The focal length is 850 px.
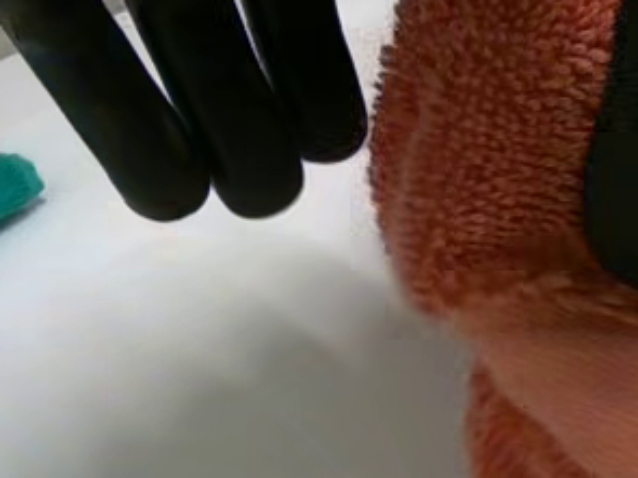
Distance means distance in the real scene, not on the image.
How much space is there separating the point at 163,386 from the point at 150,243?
69 mm

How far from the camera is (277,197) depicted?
0.14 m

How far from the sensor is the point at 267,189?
0.14m

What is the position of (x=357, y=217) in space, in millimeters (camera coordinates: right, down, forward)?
(11, -6, 243)

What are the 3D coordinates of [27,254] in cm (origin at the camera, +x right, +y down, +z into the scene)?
(-9.2, 0.5, 27.5)

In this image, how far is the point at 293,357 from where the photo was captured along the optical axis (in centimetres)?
19.7

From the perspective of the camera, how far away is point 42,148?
1.178 ft

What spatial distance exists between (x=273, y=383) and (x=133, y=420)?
0.03m

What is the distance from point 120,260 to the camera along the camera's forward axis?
256 millimetres

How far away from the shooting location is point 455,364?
18.1 cm

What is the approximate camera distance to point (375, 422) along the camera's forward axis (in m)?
0.17

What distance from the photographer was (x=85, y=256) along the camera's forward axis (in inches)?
10.39

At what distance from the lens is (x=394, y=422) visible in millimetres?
171

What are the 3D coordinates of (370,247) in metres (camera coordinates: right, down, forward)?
(0.014, 0.002, 0.228)
